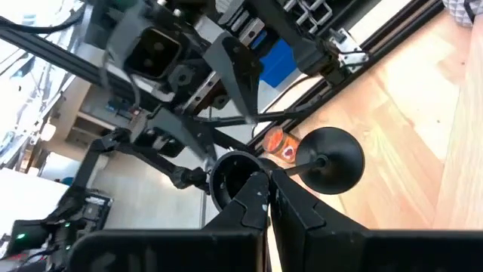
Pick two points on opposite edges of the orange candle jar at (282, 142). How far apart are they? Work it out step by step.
Actual size ≈ 6.8 cm
Edges: (275, 156), (287, 133)
Size in pixels = √((287 - 275)² + (156 - 133)²) = 26 px
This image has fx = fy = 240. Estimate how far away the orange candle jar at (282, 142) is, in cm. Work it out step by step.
Distance = focal length × actual size / size in pixels = 240 × 6.8 / 26 = 62.8 cm
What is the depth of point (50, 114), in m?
5.02
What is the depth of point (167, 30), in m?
0.21
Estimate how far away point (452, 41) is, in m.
0.47
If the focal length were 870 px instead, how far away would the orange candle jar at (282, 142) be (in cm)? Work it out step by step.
Distance = focal length × actual size / size in pixels = 870 × 6.8 / 26 = 227.5 cm
